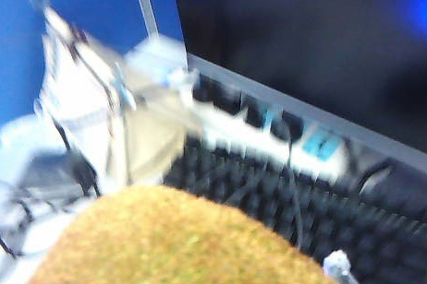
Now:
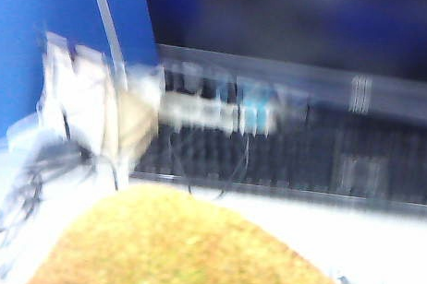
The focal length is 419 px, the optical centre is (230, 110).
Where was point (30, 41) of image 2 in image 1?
[28, 18]
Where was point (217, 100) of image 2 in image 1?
[266, 129]
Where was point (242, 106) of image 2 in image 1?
[298, 148]
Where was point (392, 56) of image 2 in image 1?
out of view
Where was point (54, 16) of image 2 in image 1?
out of view
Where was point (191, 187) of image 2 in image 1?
hidden
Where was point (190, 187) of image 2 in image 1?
hidden
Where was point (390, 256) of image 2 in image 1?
out of view
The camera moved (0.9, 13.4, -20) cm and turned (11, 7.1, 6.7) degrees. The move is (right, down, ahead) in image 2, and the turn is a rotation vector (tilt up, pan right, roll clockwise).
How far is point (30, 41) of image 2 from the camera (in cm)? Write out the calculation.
Match in image 1: (28, 18)
Lens distortion: small
Corrected for the turn = (28, 18) rotated by (-11, -7.1, -6.7) degrees = (-41, 125)
Disparity in y = 125 - 41 = 84 px
Pixels from centre = 125 - 110 = 15 px
Depth = (focal length · move down - pixels from centre · move ahead) / disparity = (419 · 13.4 - 15 · (-20)) / 84 = (5614.6 - (-300)) / 84 = 5914.6 / 84 = 70.4 cm
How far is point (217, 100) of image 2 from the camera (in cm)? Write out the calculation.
Match in image 1: (266, 129)
Lens distortion: small
Corrected for the turn = (266, 129) rotated by (-11, -7.1, -6.7) degrees = (221, 210)
Disparity in y = 210 - 100 = 110 px
Pixels from centre = 210 - 110 = 100 px
Depth = (focal length · move down - pixels from centre · move ahead) / disparity = (419 · 13.4 - 100 · (-20)) / 110 = (5614.6 - (-2000)) / 110 = 7614.6 / 110 = 69.2 cm
